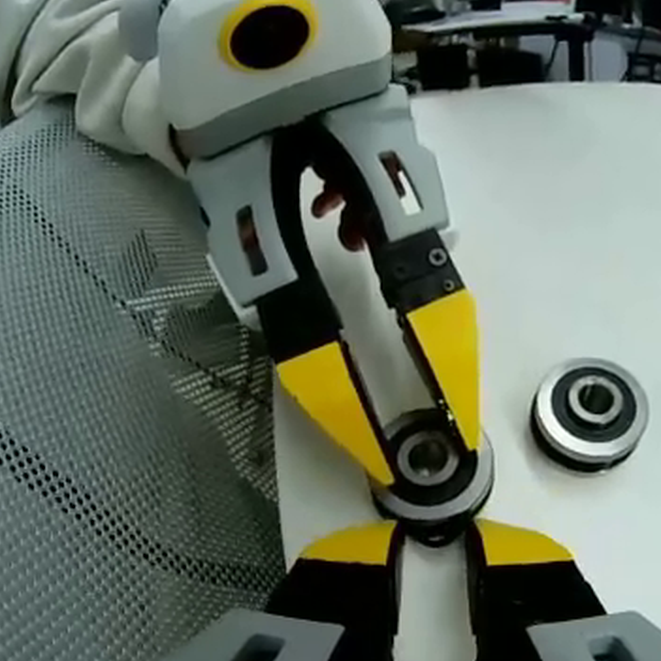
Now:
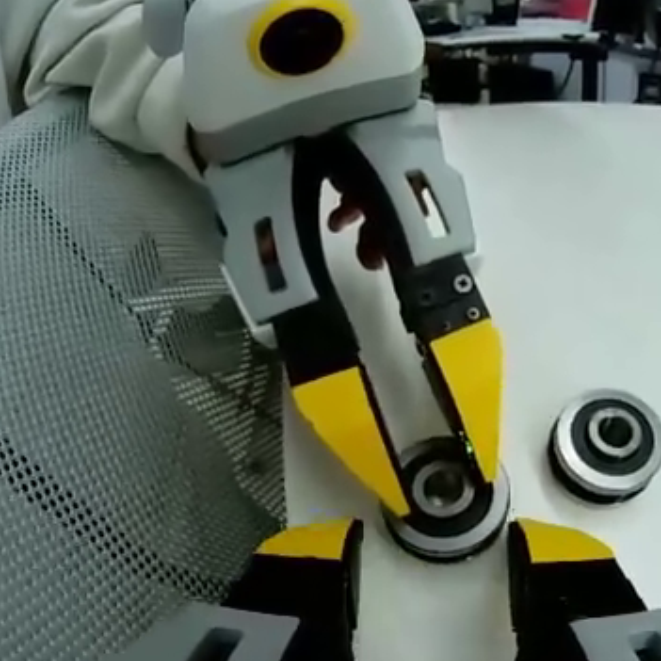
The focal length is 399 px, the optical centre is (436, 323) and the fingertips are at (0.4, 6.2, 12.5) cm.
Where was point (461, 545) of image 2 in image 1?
[446, 514]
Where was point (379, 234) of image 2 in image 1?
[357, 215]
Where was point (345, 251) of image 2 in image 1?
[328, 235]
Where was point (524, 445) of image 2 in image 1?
[506, 414]
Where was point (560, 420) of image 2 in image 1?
[540, 389]
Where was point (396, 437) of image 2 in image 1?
[380, 411]
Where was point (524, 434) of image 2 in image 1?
[505, 403]
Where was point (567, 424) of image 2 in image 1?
[548, 393]
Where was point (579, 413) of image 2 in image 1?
[559, 381]
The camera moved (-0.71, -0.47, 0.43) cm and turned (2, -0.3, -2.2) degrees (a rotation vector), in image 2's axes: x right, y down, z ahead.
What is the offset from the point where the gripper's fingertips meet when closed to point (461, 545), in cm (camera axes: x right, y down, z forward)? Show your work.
Match in image 1: (446, 514)
Lens distortion: too large to triangulate
Estimated depth ≈ 10.6 cm
Right of the camera ≈ 0.8 cm
Down from the camera ≈ 6.7 cm
From the fingertips = (right, down, depth) - fingertips = (0.8, 6.7, 10.6) - (0.4, 6.2, 12.5) = (0.4, 0.5, -1.9) cm
Between the fingers? yes
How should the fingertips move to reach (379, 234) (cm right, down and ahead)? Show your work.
Match in image 1: (357, 215)
Lens distortion: too large to triangulate
Estimated depth ≈ 13.2 cm
Right of the camera = (x - centre x) × depth / focal length = (379 - 436) × 13.2 / 399 = -1.9 cm
Down from the camera = (y - centre y) × depth / focal length = (234 - 323) × 13.2 / 399 = -2.9 cm
From the fingertips = (right, down, depth) - fingertips = (-1.9, -2.9, 13.2) - (0.4, 6.2, 12.5) = (-2.3, -9.1, 0.7) cm
Between the fingers? no
